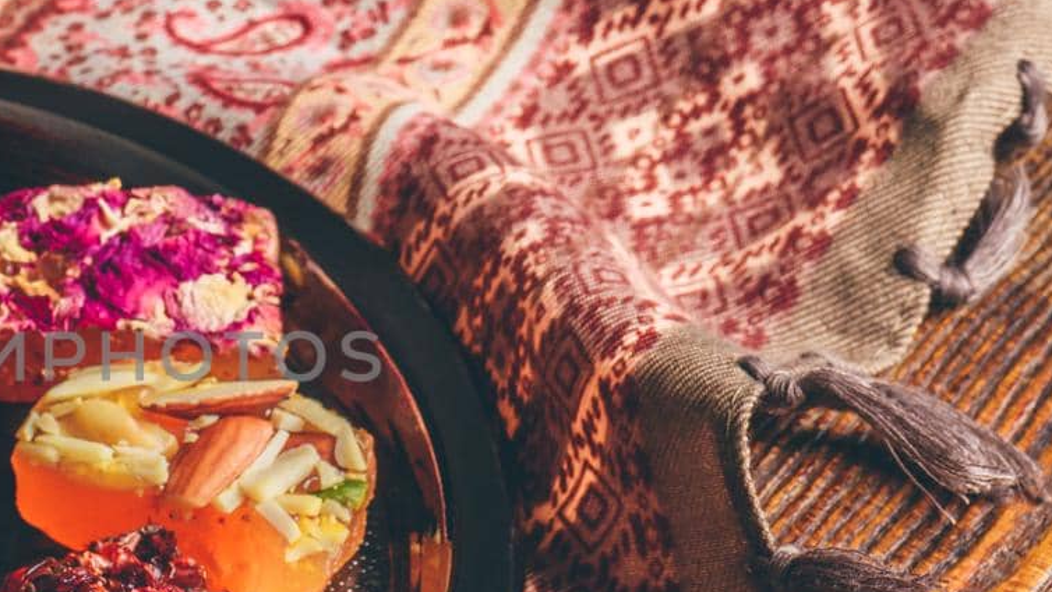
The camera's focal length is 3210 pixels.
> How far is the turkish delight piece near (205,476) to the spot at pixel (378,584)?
Around 3.3 cm
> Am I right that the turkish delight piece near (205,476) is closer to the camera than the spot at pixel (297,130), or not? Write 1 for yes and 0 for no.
1
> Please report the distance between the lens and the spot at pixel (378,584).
Around 43.4 cm
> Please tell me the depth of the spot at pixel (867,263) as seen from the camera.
Around 48.4 cm
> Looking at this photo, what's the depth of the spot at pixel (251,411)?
Around 43.0 cm
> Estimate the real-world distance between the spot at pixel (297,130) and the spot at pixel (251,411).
Around 8.7 cm
